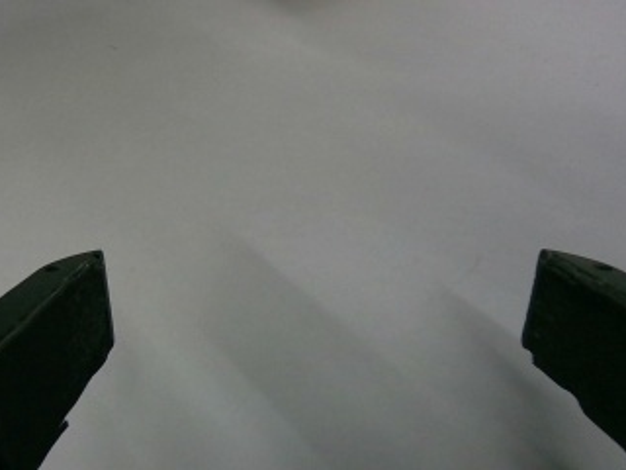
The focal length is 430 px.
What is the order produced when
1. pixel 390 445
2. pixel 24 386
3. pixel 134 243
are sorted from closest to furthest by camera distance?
pixel 24 386 < pixel 390 445 < pixel 134 243

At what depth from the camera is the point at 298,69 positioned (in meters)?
0.172

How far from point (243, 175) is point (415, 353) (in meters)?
0.081

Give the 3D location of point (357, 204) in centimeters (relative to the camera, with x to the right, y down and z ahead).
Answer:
(1.4, -1.0, 14.0)

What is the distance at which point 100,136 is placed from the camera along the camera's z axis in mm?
166

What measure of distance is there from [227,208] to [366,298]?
5.6 centimetres

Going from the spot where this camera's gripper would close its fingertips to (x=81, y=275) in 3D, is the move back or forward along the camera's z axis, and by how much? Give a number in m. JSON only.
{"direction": "back", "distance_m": 0.040}

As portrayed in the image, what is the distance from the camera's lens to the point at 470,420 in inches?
4.24

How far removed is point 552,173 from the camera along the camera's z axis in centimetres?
13.9

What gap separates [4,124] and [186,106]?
3.35 inches

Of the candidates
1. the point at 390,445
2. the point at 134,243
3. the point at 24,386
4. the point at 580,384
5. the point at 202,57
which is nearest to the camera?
the point at 24,386

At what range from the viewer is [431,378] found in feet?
0.371

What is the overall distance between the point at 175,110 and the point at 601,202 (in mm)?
151

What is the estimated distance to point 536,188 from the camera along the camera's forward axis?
5.38 inches

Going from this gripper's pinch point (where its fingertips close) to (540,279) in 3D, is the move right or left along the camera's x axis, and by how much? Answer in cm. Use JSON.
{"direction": "right", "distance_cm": 4.3}

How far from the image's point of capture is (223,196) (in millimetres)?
146

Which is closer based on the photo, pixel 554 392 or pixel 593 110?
pixel 554 392

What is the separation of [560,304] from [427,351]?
4.3cm

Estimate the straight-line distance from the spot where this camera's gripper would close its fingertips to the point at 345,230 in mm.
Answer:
27

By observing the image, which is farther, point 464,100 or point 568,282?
point 464,100

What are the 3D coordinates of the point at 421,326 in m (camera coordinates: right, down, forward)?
(0.029, 0.025, 0.120)

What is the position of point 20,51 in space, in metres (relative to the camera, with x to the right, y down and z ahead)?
(-0.146, -0.092, 0.199)

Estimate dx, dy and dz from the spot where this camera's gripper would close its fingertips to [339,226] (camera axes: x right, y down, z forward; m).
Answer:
(0.009, -0.009, 0.024)

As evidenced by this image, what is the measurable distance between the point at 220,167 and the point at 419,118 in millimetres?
73

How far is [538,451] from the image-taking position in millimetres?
104

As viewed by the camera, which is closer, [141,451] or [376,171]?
[141,451]

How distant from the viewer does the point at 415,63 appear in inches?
6.58
